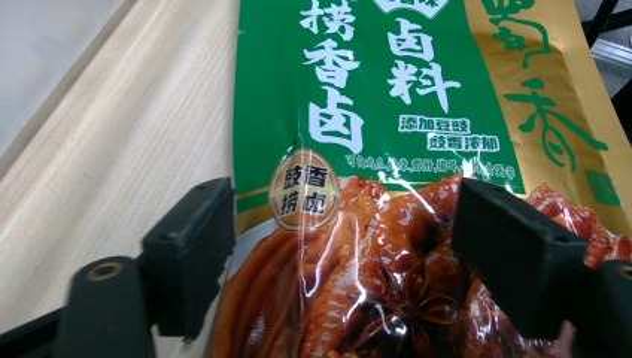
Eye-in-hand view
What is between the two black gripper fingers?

A shiny food packet.

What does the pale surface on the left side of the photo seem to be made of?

It seems to be made of light-coloured wood or a wood-look laminate.

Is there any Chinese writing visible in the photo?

Yes, there is.

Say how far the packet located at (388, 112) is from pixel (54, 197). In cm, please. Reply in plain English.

The segment joining the packet located at (388, 112) and pixel (54, 197) has a length of 11.6 centimeters.

